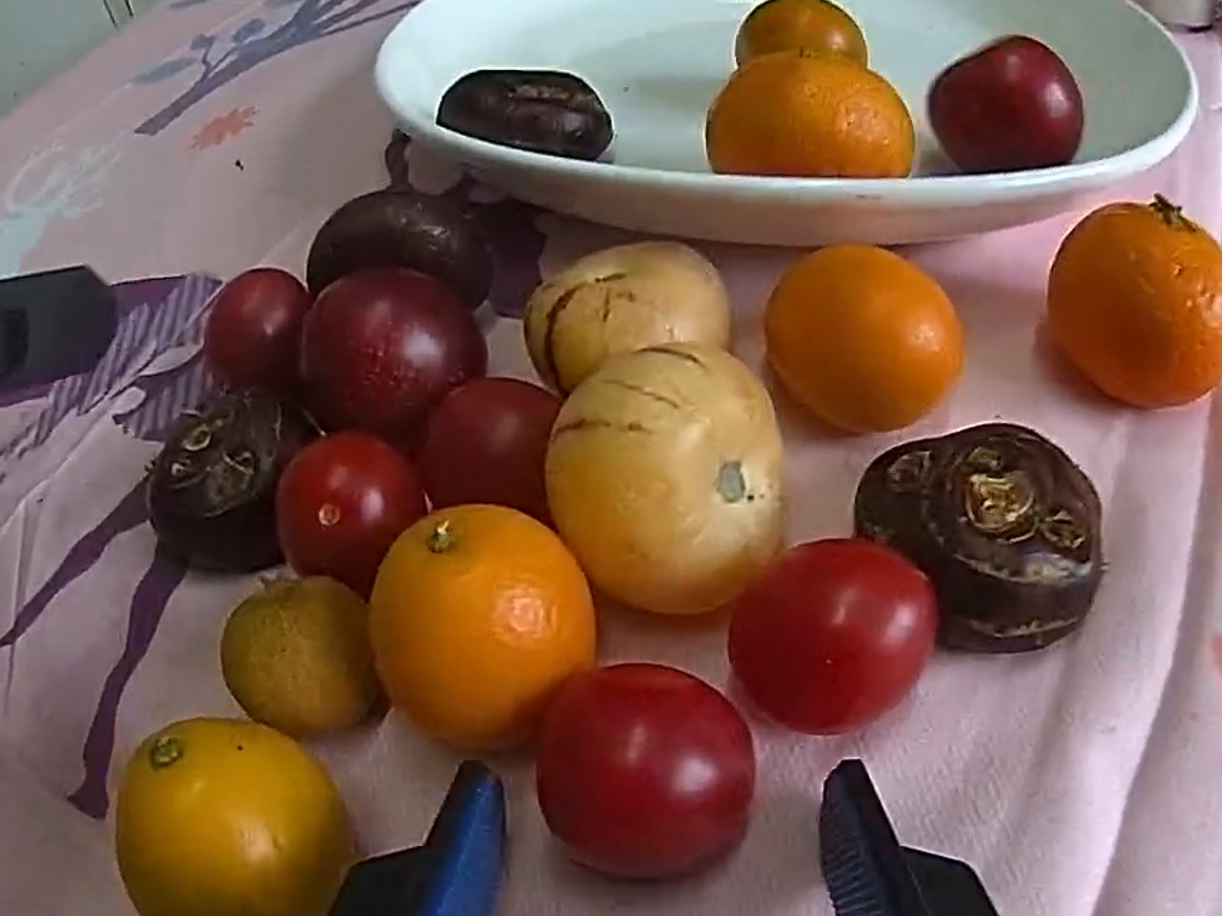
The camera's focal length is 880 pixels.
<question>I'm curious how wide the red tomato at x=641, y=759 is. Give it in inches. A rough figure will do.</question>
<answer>1in, roughly.</answer>
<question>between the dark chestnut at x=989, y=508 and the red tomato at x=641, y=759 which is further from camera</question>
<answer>The dark chestnut is further away.</answer>
